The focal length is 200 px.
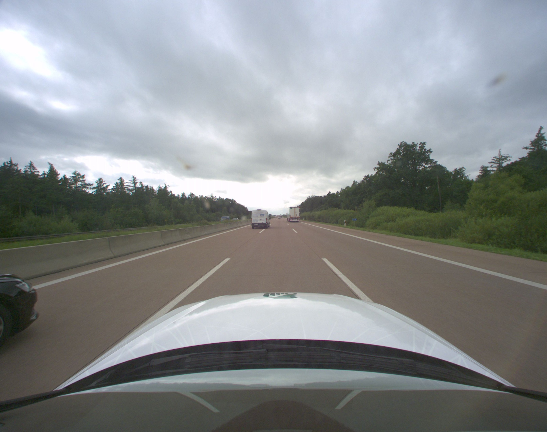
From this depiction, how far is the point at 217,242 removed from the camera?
40.9 feet

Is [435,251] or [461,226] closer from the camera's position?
[435,251]

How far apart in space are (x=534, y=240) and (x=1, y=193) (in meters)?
123

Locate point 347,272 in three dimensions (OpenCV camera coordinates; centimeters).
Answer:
(188, 152, 547)

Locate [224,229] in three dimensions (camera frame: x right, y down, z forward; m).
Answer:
(-6.18, 1.69, 24.03)

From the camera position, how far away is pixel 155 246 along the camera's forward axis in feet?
34.9

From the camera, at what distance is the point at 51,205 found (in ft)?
237

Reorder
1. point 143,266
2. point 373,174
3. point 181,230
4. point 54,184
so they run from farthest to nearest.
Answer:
1. point 54,184
2. point 373,174
3. point 181,230
4. point 143,266

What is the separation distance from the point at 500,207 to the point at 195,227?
2495 centimetres

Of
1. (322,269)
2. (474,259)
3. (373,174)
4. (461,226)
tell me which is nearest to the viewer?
(322,269)

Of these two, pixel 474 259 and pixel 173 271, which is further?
pixel 474 259

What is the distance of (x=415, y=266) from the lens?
5.96m

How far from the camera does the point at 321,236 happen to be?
595 inches

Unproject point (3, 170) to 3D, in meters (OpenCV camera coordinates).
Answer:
(-101.24, -16.16, 75.67)

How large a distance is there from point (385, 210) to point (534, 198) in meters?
16.8

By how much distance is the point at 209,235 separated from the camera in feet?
57.3

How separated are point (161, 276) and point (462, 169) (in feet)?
305

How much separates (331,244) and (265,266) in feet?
17.8

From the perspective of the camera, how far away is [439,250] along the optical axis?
8403 millimetres

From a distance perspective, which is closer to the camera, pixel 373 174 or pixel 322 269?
pixel 322 269

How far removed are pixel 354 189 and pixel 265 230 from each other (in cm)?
6573

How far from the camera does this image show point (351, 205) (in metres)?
75.2

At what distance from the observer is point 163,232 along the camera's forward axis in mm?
11852
